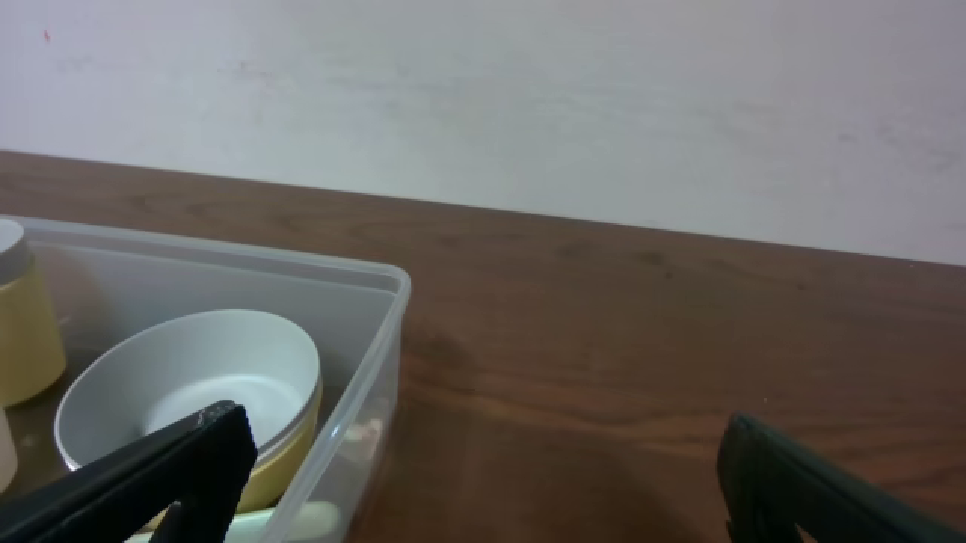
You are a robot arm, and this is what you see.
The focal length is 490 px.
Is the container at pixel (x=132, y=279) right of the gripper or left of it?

left

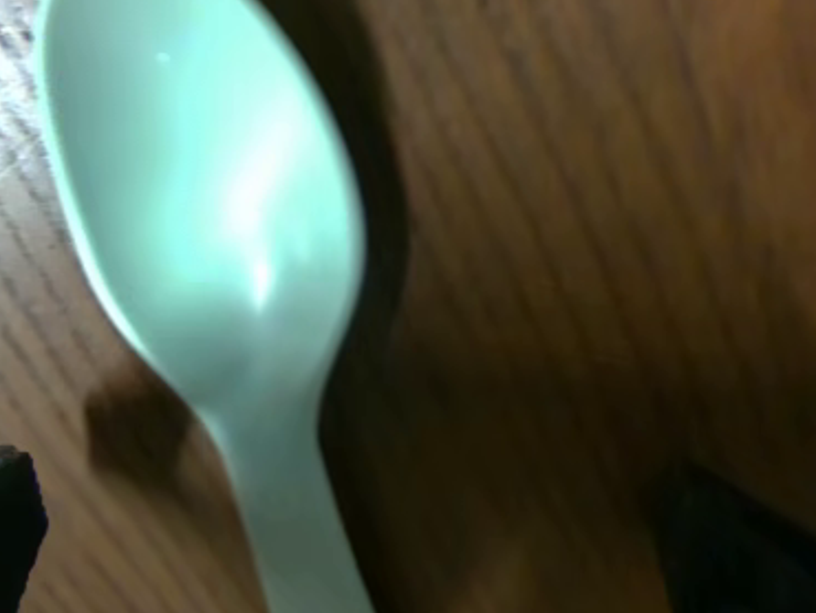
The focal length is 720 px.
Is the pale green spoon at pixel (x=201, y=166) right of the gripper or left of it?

left

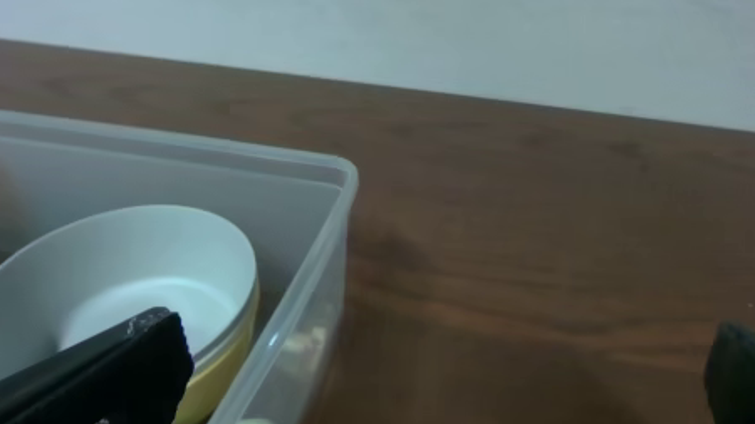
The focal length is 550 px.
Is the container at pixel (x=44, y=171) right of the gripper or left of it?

left

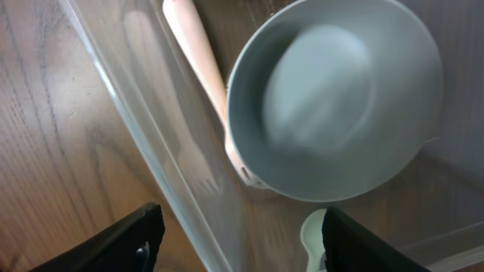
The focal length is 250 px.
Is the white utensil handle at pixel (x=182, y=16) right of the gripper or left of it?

left

